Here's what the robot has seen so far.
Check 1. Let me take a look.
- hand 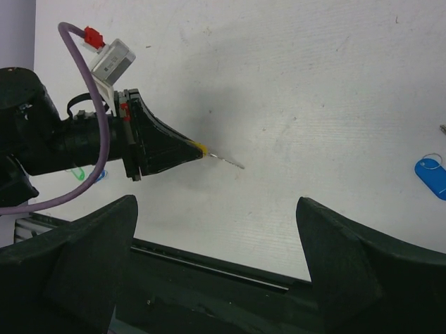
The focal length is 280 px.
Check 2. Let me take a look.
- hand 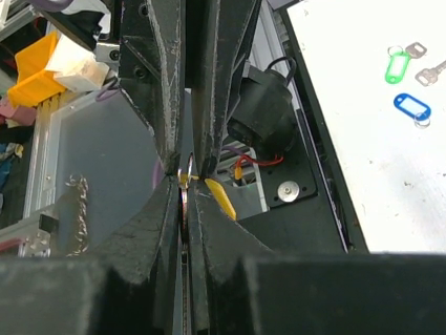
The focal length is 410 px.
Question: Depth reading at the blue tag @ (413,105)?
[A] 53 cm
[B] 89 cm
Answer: [A] 53 cm

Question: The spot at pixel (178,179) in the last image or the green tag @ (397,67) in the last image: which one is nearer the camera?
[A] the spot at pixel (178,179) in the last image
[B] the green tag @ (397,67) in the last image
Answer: [A] the spot at pixel (178,179) in the last image

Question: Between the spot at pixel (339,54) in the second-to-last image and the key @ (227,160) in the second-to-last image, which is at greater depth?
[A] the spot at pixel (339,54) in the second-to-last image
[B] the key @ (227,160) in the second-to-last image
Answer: [B] the key @ (227,160) in the second-to-last image

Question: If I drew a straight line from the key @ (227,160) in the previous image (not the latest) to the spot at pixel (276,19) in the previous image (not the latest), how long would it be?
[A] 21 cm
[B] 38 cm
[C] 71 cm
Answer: [A] 21 cm

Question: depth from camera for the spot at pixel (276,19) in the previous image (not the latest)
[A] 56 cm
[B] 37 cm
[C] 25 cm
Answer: [B] 37 cm

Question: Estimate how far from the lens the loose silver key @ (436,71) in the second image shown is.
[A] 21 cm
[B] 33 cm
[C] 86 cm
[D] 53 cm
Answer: [D] 53 cm

